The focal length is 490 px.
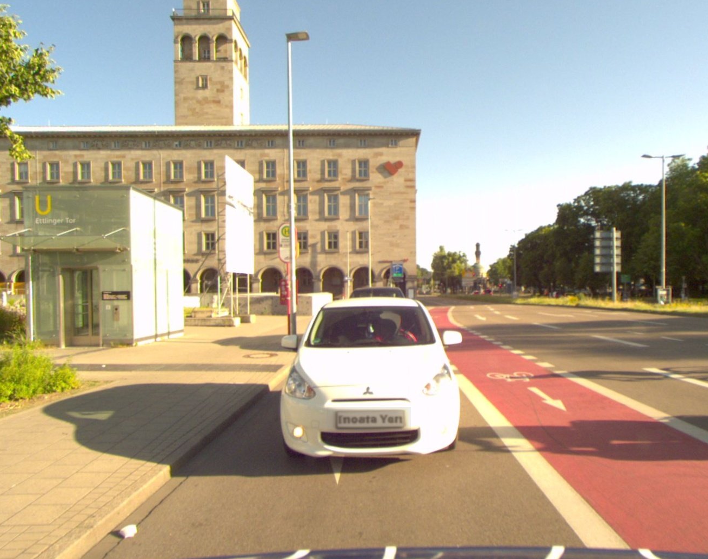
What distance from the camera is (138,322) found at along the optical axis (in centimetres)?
1372

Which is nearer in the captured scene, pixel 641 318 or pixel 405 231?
pixel 641 318

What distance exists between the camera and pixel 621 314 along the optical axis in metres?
23.5

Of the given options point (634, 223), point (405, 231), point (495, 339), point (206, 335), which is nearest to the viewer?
point (495, 339)

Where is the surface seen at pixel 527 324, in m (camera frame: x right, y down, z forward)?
(7.27, 1.89, 19.94)

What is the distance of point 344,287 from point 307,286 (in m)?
4.61

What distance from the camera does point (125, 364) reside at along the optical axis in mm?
11065

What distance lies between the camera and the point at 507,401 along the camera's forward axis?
6973mm

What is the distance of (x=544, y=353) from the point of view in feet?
37.8

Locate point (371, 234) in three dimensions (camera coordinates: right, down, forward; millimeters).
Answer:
(2269, -5159, 57794)

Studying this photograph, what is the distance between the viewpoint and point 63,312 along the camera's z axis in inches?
540

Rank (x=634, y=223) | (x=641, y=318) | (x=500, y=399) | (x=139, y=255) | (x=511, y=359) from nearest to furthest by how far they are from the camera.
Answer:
(x=500, y=399) < (x=511, y=359) < (x=139, y=255) < (x=641, y=318) < (x=634, y=223)

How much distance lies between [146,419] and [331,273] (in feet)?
181

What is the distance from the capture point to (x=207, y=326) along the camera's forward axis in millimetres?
20740

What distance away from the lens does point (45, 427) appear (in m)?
6.17

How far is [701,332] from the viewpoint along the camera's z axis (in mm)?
14419

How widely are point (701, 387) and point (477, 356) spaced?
4.86 m

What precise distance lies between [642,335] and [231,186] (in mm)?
16201

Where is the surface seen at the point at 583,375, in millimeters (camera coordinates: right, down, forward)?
(4174, 1747, 8570)

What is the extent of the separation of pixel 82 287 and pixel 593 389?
13.9 m

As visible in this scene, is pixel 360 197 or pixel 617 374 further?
pixel 360 197

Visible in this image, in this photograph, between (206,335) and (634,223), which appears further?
(634,223)

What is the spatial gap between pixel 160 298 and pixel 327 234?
4355 centimetres
